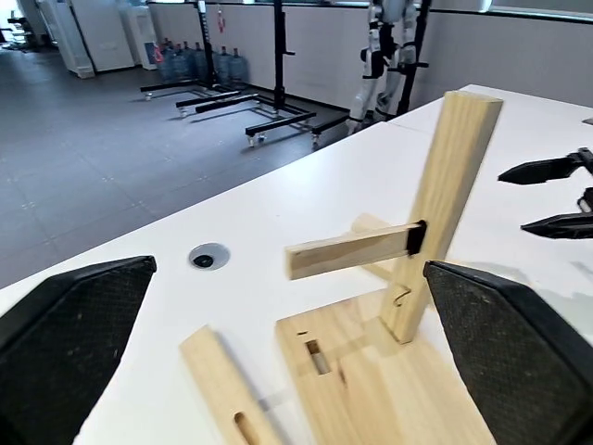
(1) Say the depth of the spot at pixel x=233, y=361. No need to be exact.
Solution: Looks like 29 cm.
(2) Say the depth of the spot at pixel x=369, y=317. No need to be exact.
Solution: Looks like 30 cm.
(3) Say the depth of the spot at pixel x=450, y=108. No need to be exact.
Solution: Looks like 20 cm.
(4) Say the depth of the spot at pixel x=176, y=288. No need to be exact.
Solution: Looks like 36 cm.
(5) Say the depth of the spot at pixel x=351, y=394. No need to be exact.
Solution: Looks like 24 cm.
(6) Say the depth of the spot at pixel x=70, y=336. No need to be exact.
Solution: Looks like 6 cm.
